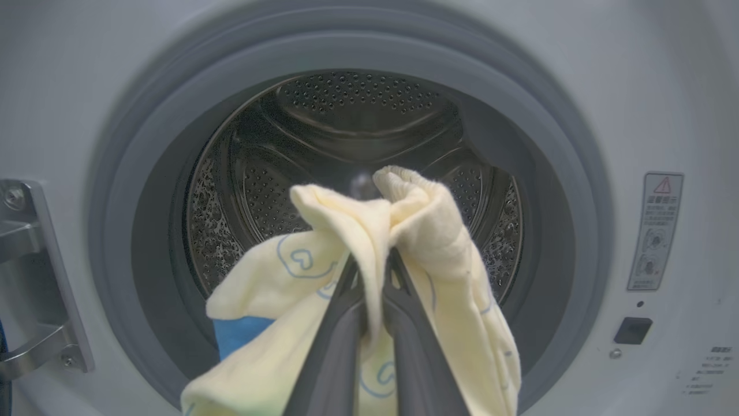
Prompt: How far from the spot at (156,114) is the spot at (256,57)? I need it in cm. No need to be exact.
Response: That's roughly 6 cm.

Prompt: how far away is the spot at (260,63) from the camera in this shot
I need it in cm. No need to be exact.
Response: Roughly 13 cm.

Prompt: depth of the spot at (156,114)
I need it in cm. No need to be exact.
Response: 13 cm or so.

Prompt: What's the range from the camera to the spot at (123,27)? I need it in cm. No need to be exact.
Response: 12 cm, roughly.

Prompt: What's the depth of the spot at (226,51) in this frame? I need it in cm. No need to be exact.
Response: It's roughly 13 cm from the lens.

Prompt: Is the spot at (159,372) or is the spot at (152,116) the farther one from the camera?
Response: My answer is the spot at (159,372).

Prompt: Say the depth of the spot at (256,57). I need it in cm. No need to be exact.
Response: The depth is 13 cm.

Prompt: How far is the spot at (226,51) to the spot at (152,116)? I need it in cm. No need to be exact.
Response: About 5 cm, straight-line.

